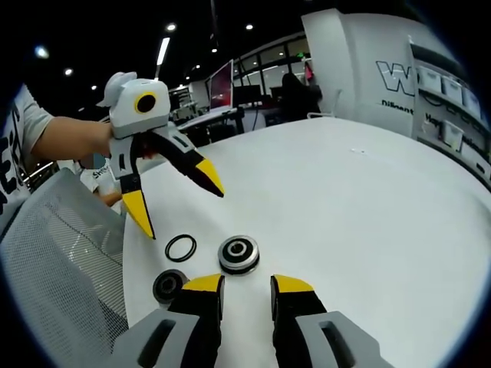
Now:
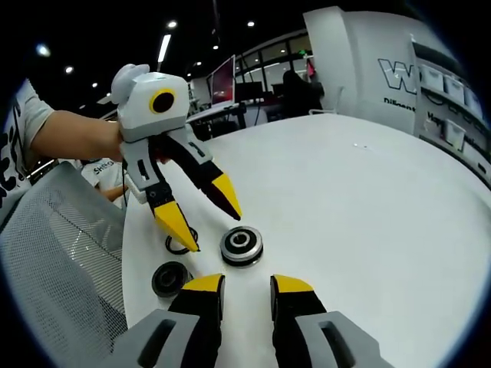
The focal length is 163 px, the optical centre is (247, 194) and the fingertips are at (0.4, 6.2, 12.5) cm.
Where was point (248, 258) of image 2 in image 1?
[245, 266]
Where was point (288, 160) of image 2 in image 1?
[285, 166]
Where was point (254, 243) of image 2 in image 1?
[250, 252]
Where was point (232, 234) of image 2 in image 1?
[229, 243]
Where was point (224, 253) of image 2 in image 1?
[222, 262]
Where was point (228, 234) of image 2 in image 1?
[225, 243]
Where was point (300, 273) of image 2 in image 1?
[300, 273]
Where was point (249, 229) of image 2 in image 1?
[246, 238]
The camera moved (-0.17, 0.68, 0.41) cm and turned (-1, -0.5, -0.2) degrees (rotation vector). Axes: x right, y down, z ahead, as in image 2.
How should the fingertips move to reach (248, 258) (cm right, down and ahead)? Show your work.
In image 1: (245, 266)
Lens distortion: small
Corrected for the turn = (245, 266) rotated by (1, 0.5, 0.2) degrees = (246, 263)
Disparity in y = 263 - 258 = 5 px, too small to triangulate
Depth by eye: about 13.8 cm
Right of the camera: about 0.1 cm
Down from the camera: about 5.7 cm
From the fingertips = (right, down, depth) - fingertips = (0.1, 5.7, 13.8) - (0.4, 6.2, 12.5) = (-0.3, -0.5, 1.3) cm
Would the fingertips close on that exact spot? maybe
